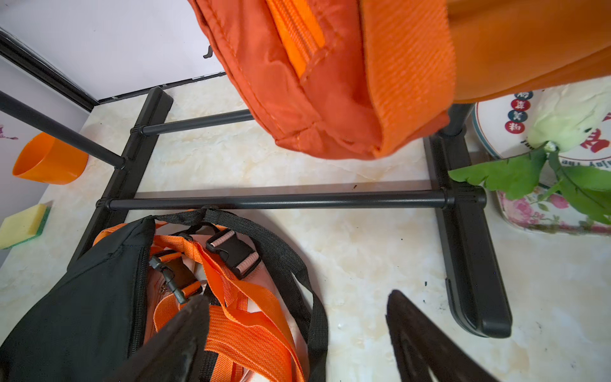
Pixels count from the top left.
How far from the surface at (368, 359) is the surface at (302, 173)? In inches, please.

9.0 inches

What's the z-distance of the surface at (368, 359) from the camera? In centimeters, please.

22.2 centimeters

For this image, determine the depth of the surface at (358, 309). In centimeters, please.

24.2 centimeters

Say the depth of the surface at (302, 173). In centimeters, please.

33.5 centimeters

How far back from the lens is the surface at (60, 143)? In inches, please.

18.8 inches

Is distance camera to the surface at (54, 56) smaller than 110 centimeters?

yes

